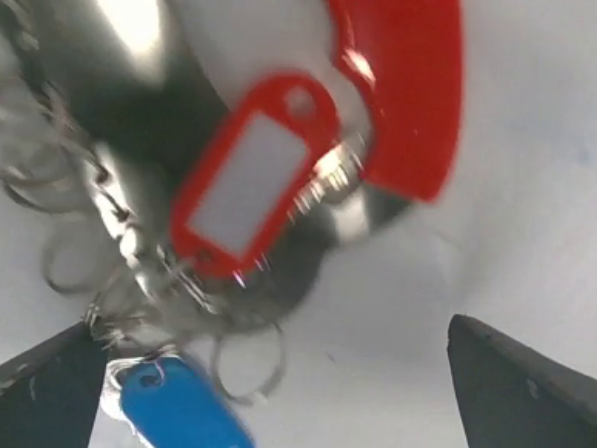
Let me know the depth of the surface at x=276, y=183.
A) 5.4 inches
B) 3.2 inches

A

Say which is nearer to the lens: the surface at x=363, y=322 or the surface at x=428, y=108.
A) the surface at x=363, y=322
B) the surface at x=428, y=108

B

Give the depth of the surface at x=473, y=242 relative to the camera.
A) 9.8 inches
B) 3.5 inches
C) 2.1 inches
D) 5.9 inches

D

